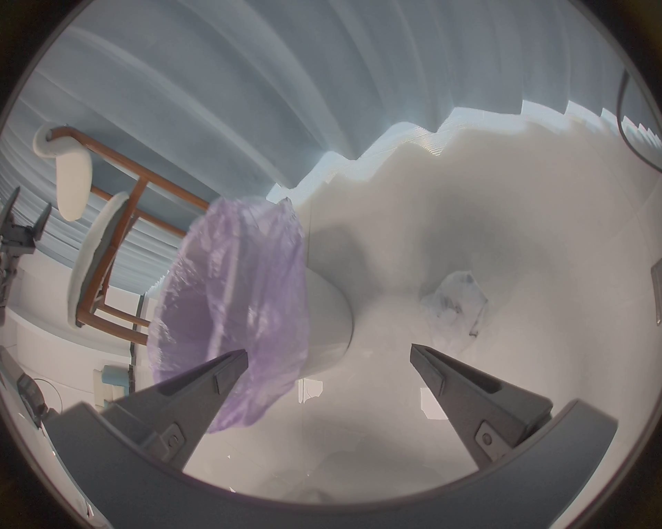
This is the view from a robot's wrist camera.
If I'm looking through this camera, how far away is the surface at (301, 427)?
roughly 271mm
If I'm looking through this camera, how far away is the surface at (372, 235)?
roughly 347mm
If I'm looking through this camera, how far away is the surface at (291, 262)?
roughly 129mm
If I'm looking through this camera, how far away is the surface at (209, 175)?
roughly 421mm
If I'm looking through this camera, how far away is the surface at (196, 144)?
roughly 353mm
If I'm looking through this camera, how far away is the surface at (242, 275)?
roughly 105mm
